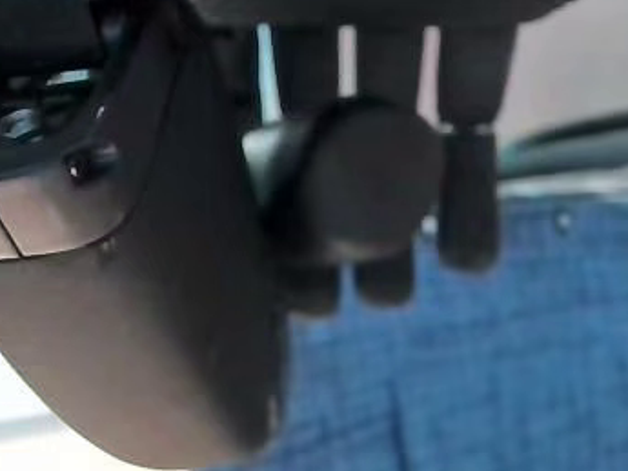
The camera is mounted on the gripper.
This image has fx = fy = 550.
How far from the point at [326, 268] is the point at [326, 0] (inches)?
1.8 in
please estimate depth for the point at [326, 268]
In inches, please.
3.9 in
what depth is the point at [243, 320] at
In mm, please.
71 mm
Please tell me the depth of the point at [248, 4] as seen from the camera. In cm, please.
7.2 cm
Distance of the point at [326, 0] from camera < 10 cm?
yes
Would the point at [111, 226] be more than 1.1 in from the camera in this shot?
yes
